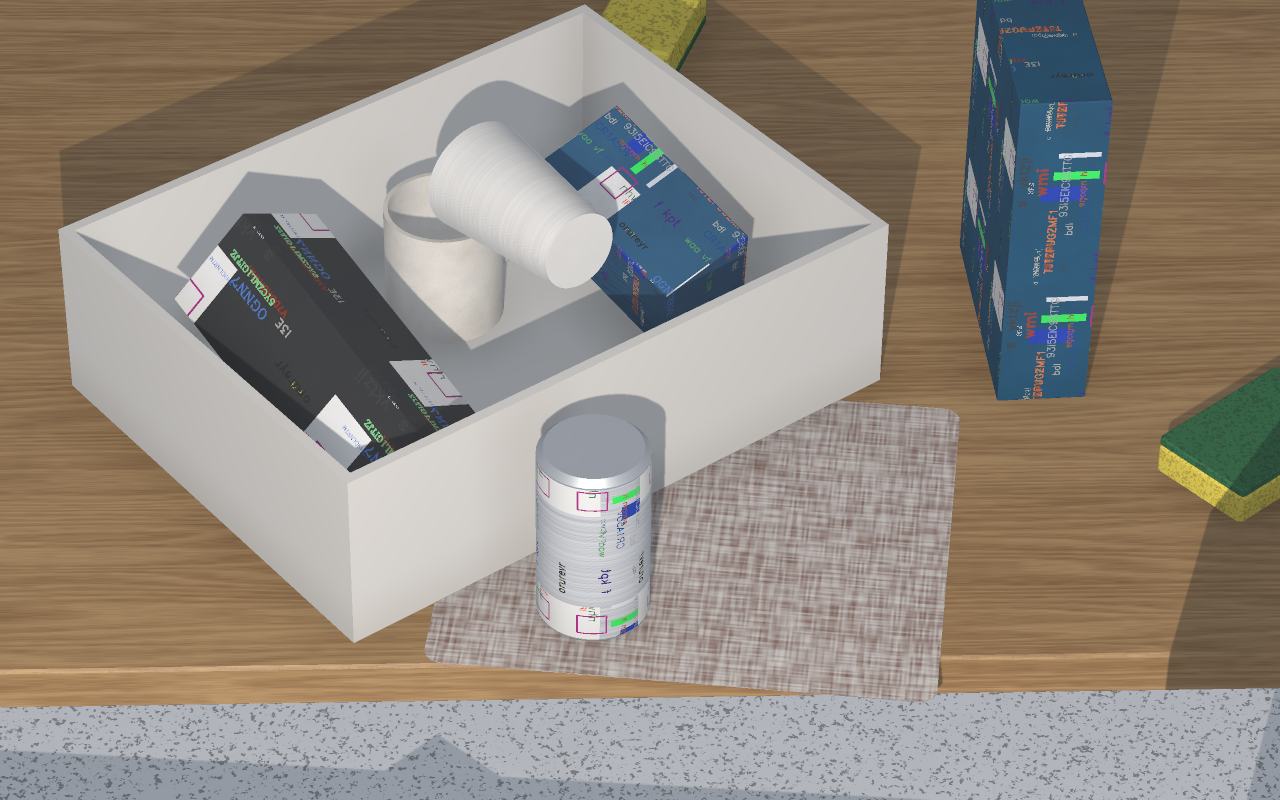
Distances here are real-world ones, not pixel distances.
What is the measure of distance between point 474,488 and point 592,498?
0.097 metres

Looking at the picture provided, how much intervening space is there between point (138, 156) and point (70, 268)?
269mm

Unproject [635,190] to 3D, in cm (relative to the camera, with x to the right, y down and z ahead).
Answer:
(-0.3, -12.9, 272.2)

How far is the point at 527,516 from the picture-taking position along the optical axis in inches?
101.72

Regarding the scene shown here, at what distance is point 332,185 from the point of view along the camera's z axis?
2770 millimetres

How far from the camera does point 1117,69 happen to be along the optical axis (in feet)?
9.856

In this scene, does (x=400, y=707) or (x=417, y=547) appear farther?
(x=400, y=707)

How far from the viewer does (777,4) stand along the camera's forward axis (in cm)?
306.1

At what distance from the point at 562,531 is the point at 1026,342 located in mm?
362

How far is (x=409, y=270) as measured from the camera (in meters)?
2.727

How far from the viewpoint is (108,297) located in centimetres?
262.8

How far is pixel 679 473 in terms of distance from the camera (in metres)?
2.655

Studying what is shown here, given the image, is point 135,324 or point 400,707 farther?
point 400,707

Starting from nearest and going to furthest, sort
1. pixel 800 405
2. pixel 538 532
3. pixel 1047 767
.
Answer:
1. pixel 538 532
2. pixel 800 405
3. pixel 1047 767

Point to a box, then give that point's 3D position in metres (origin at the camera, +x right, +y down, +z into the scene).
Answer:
[318,339], at (-0.187, -0.035, 2.563)

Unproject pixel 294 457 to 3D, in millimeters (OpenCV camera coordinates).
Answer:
(-197, 33, 2508)

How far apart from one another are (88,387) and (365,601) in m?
0.281

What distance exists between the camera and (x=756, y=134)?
273.3 cm
